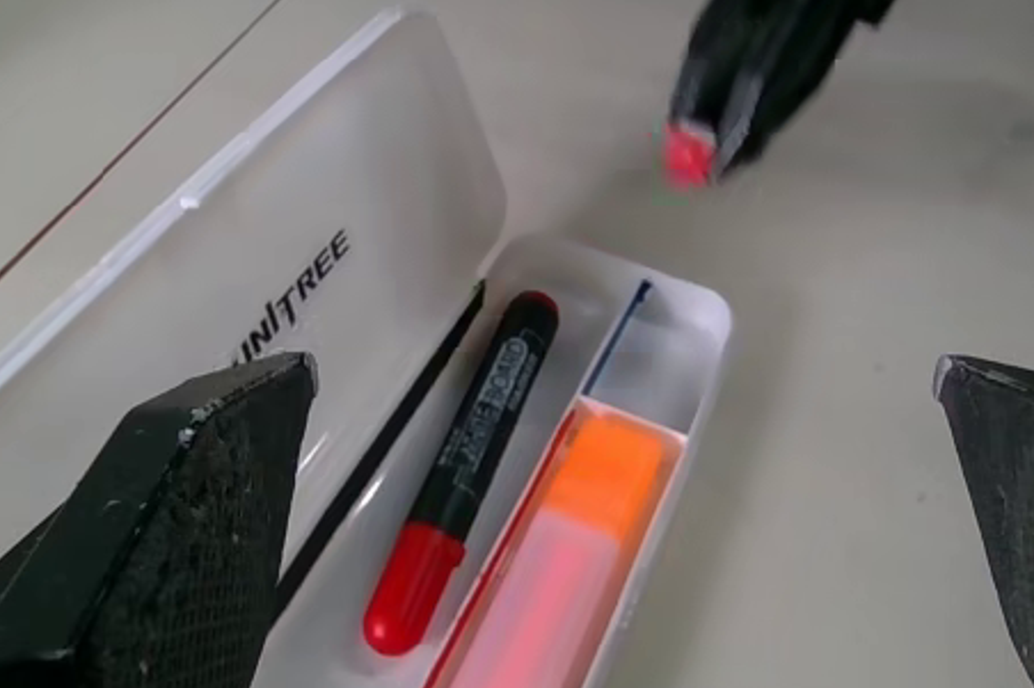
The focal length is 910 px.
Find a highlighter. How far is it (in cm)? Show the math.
Location: (529, 657)
Edge pixels: (494, 594), (587, 639)
Apparent size = √((587 − 494)² + (639 − 594)²) = 103 px
True size ≈ 2.7 cm
Depth = focal length × true size / apparent size = 910 × 2.7 / 103 = 23.9 cm
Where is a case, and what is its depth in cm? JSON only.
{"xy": [337, 236], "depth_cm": 25.2}
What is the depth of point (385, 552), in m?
0.26
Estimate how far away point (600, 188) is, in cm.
36.3
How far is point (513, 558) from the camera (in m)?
0.24
